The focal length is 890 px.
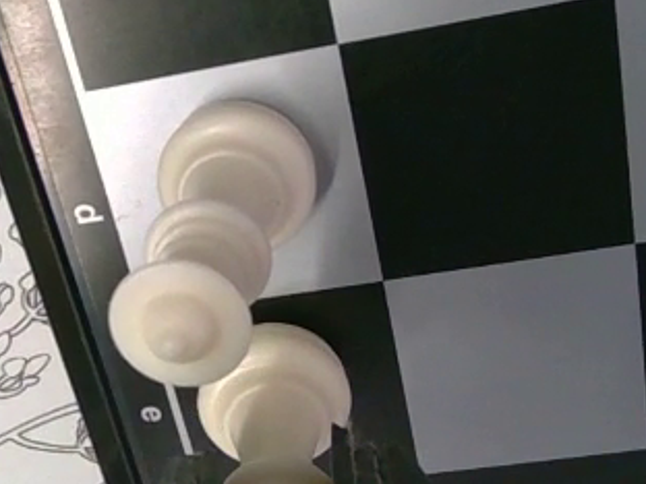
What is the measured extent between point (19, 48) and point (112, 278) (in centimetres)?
3.3

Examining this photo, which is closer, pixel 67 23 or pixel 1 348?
pixel 67 23

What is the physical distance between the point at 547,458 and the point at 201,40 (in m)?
0.075

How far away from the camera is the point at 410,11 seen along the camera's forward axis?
0.102 m

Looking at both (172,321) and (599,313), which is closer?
(172,321)

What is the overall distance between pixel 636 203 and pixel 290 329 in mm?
46

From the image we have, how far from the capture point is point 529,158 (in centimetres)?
10.9

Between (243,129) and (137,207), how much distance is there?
0.021 m

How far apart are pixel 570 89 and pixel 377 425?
53 millimetres

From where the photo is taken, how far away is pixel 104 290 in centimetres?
12.0

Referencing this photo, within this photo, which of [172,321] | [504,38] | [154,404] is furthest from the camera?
[154,404]

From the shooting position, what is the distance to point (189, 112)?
0.354ft

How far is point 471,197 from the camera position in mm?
111

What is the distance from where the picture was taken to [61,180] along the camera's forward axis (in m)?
0.113

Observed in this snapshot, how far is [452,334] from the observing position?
12.0cm

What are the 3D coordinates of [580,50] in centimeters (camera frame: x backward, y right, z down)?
(-10.3, 3.0, -2.2)

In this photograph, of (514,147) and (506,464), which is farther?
(506,464)

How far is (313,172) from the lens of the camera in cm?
10.8

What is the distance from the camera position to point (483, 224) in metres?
0.113

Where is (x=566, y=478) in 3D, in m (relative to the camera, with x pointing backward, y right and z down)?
(-0.129, 0.034, 0.033)

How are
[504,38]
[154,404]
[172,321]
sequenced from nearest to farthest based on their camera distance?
1. [172,321]
2. [504,38]
3. [154,404]

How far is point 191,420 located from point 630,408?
61mm

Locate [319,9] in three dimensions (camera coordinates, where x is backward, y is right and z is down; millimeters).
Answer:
(-102, 0, -27)
